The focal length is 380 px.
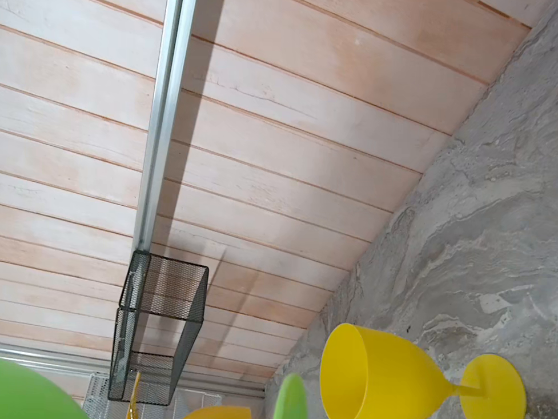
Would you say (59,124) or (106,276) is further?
(106,276)

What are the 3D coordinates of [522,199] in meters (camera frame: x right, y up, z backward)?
(0.249, 0.007, -0.411)

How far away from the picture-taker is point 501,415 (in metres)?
0.361

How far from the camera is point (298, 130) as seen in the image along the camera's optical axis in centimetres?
56.7

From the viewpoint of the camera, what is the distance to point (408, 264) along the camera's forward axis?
0.558 m

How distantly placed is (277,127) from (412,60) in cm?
18.7

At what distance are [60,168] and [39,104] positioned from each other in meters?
0.101

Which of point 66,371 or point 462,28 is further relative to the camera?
point 66,371

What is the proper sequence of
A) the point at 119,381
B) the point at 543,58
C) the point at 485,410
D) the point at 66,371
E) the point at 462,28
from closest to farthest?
the point at 485,410 → the point at 543,58 → the point at 462,28 → the point at 119,381 → the point at 66,371

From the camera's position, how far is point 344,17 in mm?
471

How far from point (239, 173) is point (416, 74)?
0.276 meters

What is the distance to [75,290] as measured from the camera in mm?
773

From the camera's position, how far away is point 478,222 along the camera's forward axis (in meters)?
0.457

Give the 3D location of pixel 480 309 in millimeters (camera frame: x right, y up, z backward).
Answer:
(219, -104, -421)

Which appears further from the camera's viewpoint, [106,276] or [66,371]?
[66,371]

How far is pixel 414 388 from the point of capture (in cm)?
31.4

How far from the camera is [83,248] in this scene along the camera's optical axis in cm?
70.3

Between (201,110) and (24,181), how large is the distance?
1.055 ft

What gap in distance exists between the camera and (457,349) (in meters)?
0.434

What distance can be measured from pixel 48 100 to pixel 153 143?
0.529 feet

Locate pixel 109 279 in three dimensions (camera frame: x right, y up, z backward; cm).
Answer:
(-35.0, -13.6, -75.9)

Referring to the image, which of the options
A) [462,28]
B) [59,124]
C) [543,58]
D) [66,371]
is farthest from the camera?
[66,371]

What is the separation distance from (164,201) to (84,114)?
0.169m
